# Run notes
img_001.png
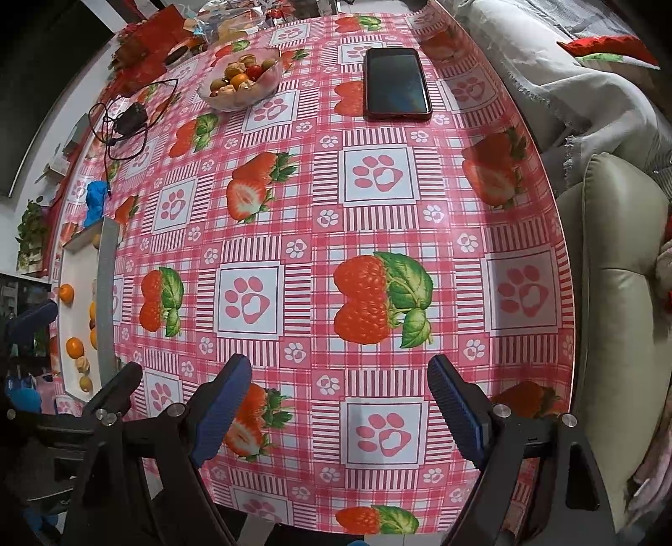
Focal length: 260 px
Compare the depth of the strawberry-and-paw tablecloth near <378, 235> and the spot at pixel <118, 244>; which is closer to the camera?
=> the strawberry-and-paw tablecloth near <378, 235>
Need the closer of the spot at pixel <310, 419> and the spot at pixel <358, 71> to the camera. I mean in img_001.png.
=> the spot at pixel <310, 419>
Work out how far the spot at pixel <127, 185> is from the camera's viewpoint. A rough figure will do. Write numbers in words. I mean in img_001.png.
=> thirty centimetres
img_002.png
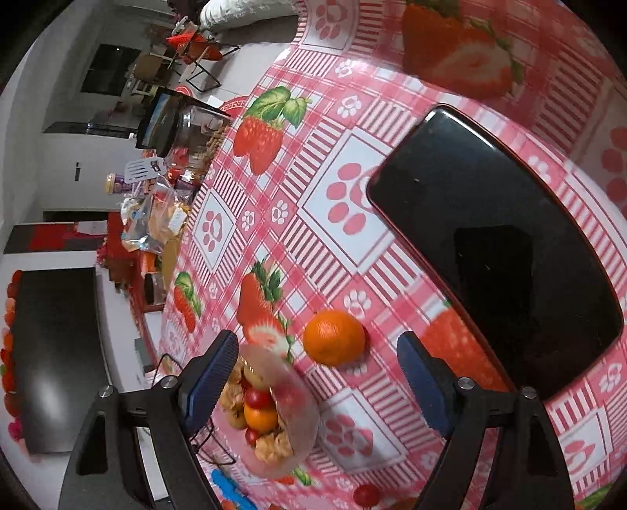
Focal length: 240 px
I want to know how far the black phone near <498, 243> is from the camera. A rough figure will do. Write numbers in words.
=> nine centimetres
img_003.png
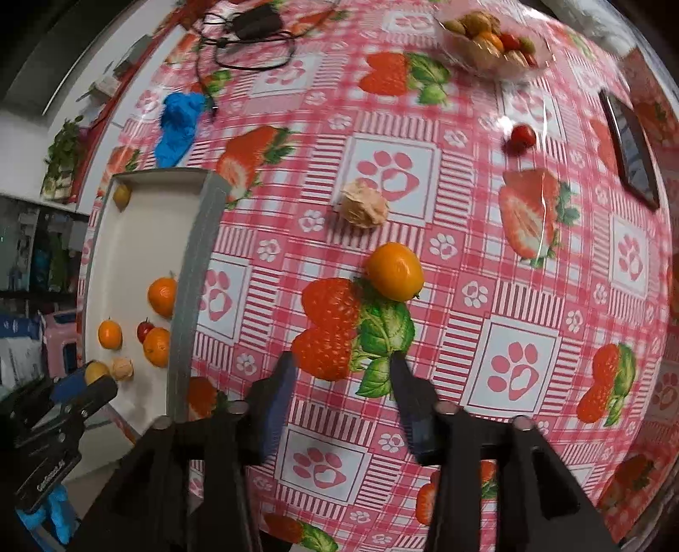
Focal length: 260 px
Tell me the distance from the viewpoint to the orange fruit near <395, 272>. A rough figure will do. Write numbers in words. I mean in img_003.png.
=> fifteen centimetres
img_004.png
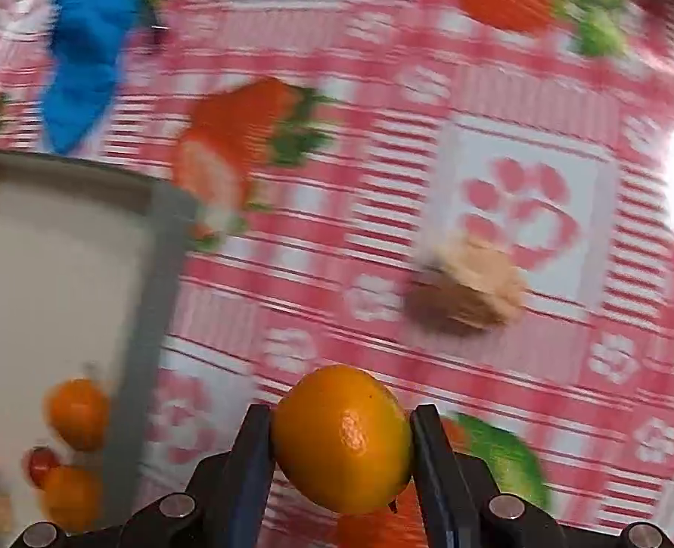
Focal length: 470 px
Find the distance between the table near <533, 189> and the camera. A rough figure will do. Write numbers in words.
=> seventeen centimetres
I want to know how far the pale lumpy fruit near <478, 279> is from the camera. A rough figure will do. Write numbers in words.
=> fifteen centimetres
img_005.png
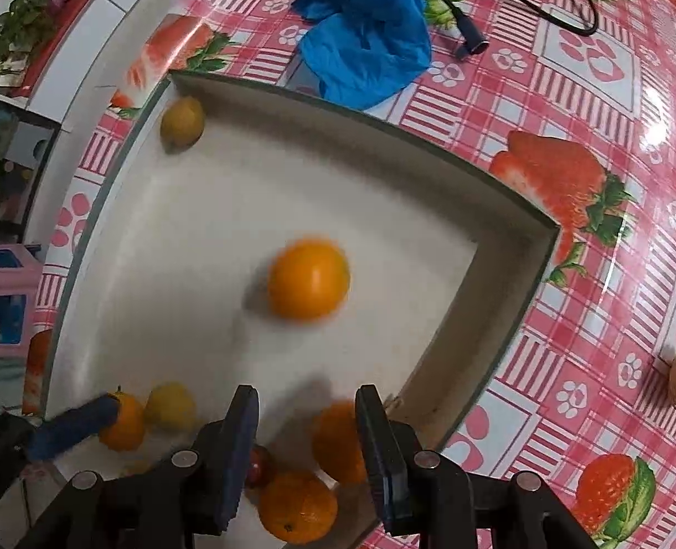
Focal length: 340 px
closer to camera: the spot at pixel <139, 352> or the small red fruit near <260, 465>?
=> the small red fruit near <260, 465>
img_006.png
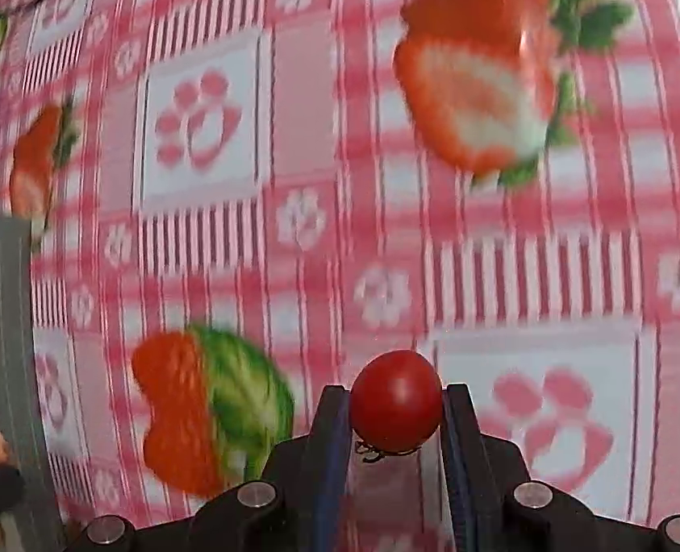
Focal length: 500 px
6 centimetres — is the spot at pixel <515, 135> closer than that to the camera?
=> no
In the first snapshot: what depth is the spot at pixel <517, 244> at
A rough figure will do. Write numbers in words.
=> nineteen centimetres
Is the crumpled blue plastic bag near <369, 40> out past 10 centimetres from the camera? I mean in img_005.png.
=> yes
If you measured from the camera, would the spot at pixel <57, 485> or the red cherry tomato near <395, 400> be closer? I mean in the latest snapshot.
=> the red cherry tomato near <395, 400>
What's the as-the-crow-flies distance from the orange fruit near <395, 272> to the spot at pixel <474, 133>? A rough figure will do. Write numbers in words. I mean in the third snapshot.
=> fourteen centimetres
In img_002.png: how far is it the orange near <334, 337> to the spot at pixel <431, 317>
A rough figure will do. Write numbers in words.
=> six centimetres
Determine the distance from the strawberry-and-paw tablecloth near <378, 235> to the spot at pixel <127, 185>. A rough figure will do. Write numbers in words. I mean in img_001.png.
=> forty-two centimetres
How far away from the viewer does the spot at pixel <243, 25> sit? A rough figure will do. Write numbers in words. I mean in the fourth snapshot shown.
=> twenty-one centimetres
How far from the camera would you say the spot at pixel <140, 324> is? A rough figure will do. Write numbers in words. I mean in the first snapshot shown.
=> twenty-six centimetres
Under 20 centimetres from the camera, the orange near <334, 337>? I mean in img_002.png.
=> yes
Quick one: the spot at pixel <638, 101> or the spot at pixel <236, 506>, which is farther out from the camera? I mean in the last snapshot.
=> the spot at pixel <638, 101>
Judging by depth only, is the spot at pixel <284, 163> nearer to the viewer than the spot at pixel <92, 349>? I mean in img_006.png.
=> yes
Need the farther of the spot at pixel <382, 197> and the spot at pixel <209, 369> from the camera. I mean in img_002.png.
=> the spot at pixel <382, 197>
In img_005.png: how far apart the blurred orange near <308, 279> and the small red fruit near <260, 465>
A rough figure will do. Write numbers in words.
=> nine centimetres
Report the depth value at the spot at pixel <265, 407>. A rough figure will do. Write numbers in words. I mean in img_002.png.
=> sixteen centimetres
